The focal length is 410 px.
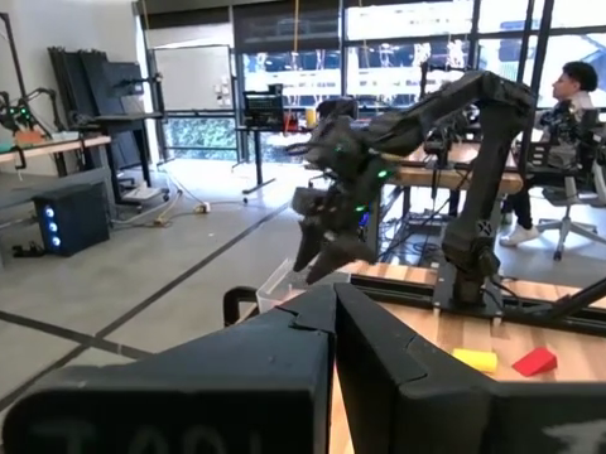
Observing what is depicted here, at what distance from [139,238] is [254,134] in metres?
1.954

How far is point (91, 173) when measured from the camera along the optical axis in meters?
3.690

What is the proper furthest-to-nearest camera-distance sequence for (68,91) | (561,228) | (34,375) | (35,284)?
1. (68,91)
2. (561,228)
3. (35,284)
4. (34,375)

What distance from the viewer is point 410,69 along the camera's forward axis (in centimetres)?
460.6

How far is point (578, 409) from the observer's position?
1.41 inches

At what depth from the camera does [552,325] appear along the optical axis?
74.5cm

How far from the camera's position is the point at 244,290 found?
0.804m

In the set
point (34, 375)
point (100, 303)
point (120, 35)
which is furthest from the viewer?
point (120, 35)

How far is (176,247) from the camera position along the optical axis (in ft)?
10.765

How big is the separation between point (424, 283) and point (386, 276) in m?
0.084

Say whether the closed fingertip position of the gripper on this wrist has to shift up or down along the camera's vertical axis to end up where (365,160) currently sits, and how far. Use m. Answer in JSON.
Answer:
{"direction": "up", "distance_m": 0.114}

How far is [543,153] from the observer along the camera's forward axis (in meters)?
2.700

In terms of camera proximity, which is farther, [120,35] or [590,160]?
[120,35]

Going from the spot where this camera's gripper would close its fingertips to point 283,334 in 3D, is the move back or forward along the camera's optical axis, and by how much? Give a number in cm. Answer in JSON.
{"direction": "back", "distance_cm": 3.7}

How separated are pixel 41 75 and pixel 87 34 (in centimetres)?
80.5

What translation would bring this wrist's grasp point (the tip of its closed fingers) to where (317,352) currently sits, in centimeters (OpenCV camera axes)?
(-0.5, 0.0, -4.3)

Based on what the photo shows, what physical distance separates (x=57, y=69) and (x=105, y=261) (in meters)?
2.367

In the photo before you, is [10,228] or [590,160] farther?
[10,228]

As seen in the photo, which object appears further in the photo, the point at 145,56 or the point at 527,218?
the point at 145,56

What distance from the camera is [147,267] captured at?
2.928 meters

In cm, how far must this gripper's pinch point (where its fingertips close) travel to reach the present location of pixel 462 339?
69.0

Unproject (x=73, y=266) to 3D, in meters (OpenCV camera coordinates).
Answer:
(-1.708, 0.296, 2.979)

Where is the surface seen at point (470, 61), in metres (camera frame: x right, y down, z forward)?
(1.816, -1.807, 4.487)

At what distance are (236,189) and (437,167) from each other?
10.313 ft

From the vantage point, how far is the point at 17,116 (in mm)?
2917

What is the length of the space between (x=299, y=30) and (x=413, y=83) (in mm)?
1457

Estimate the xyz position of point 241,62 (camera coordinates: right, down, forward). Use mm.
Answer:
(-757, -2025, 5011)
